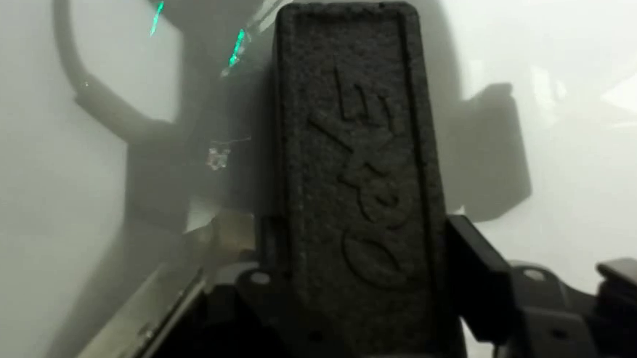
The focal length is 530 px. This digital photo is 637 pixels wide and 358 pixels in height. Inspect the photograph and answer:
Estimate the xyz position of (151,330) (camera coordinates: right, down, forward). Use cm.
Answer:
(-3.2, 2.9, 9.9)

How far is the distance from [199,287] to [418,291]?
0.209ft

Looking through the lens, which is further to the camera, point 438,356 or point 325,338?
point 438,356

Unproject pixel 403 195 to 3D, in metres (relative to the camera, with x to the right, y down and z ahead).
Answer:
(0.024, 0.005, 0.157)

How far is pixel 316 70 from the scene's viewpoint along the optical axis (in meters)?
0.17

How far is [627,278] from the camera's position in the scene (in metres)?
0.12

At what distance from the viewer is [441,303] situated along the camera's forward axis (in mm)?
148

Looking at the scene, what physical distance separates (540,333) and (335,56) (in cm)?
10.3

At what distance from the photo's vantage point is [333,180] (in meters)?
0.16

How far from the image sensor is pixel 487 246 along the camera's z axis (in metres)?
0.15

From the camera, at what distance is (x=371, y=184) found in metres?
0.16

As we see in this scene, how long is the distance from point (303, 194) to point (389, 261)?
0.03 metres

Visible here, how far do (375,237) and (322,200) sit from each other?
1.8 centimetres

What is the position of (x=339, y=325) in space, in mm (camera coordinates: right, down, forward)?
(5, 39, 142)

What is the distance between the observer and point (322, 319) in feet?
0.33

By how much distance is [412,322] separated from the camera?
14.5 centimetres

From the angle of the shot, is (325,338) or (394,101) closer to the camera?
(325,338)

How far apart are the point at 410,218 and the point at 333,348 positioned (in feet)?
0.23

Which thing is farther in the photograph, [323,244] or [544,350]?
[323,244]

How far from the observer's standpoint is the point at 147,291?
4.38 inches
